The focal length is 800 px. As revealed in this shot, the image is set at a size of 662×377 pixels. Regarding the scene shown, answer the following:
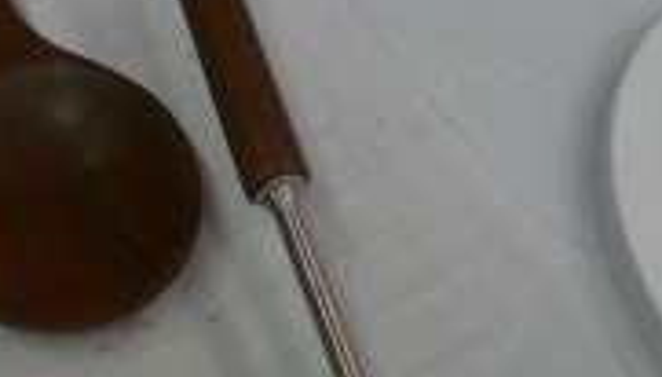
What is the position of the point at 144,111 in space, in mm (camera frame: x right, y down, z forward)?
(-54, -22, 227)

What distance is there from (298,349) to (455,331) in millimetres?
41

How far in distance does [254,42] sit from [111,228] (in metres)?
0.063

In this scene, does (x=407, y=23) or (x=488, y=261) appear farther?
(x=407, y=23)

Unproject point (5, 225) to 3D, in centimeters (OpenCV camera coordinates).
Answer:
(-8.9, 1.0, 21.0)

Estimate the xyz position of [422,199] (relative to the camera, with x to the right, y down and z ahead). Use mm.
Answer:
(26, 3, 230)

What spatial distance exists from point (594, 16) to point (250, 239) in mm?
141

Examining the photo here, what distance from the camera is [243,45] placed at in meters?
0.207

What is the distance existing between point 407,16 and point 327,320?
0.128m

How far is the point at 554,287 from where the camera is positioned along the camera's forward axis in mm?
216

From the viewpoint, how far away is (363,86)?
25.3 centimetres

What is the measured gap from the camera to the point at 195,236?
0.670ft

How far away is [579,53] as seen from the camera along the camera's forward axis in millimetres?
264

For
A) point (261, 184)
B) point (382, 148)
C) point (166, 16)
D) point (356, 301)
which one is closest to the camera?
point (261, 184)

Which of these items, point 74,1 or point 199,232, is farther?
point 74,1

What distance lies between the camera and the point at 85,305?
19.3 centimetres

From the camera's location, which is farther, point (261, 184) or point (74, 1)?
point (74, 1)

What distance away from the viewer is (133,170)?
220 millimetres

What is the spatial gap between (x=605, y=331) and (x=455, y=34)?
10.9cm

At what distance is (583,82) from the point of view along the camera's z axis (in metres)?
0.257

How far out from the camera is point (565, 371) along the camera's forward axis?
20.2 centimetres

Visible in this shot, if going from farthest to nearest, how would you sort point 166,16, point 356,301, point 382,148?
1. point 166,16
2. point 382,148
3. point 356,301

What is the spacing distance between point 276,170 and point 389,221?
0.049 meters
